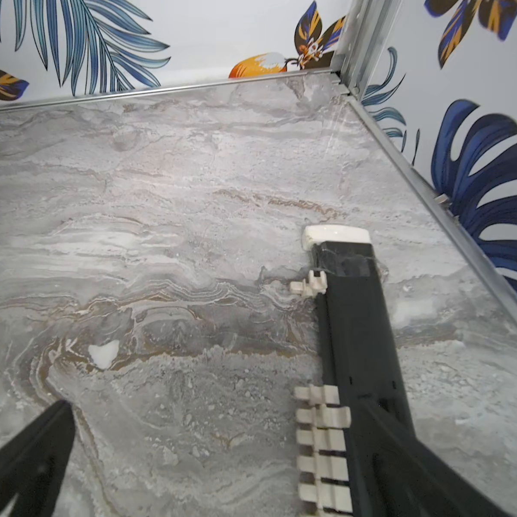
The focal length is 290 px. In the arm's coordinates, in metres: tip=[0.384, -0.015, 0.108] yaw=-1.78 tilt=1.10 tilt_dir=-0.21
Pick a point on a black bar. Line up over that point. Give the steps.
Black bar: at (349, 313)
Spot straight below the gripper: (218, 448)
Error right in the picture ~ 0.089 m
Error up in the picture ~ 0.072 m
Picture right, in the arm's axes = (cos(yaw), sin(yaw)) = (cos(-1.78), sin(-1.78)) = (-0.208, -0.978)
Picture up, in the arm's axes = (-sin(yaw), cos(yaw)) = (0.978, -0.208)
Move = error right * picture right + error up * picture up = 0.089 * (-0.208, -0.978) + 0.072 * (0.978, -0.208) = (0.052, -0.102) m
New position = tip + move = (0.384, -0.015) + (0.052, -0.102) = (0.436, -0.117) m
Length of the move = sqrt(0.052**2 + (-0.102)**2) = 0.114 m
Lined up to begin with (within 0.02 m)? 0.114 >= 0.02, so no
